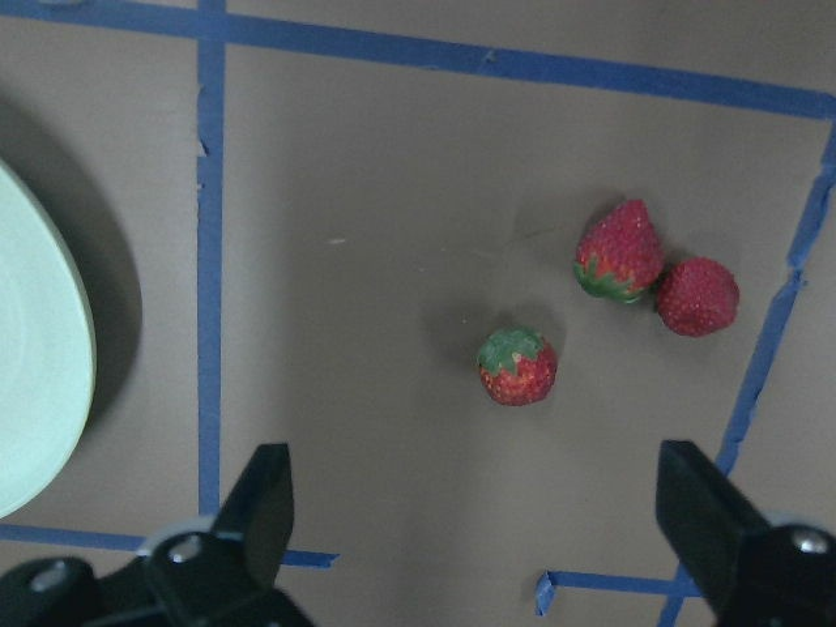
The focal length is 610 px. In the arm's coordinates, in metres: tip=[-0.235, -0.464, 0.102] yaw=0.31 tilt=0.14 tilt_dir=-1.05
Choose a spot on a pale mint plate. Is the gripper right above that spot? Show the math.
Pale mint plate: pixel (47, 340)
Where the gripper would land: (452, 320)
Offset right in the picture ≈ -0.163 m
Offset up in the picture ≈ 0.000 m
Picture right, in the arm's axes = (cos(yaw), sin(yaw)) = (cos(0.31), sin(0.31)) = (0.952, 0.305)
Picture up, in the arm's axes = (-sin(yaw), cos(yaw)) = (-0.305, 0.952)
Move = offset right · picture right + offset up · picture up = -0.163 · (0.952, 0.305) + 0.000 · (-0.305, 0.952) = (-0.155, -0.050) m
Goal = tip + move = (-0.235, -0.464) + (-0.155, -0.050) = (-0.390, -0.514) m
Distance to move = √((-0.155)² + (-0.050)²) = 0.163 m
Lined up (within 0.02 m)? 0.163 ≥ 0.02, so no
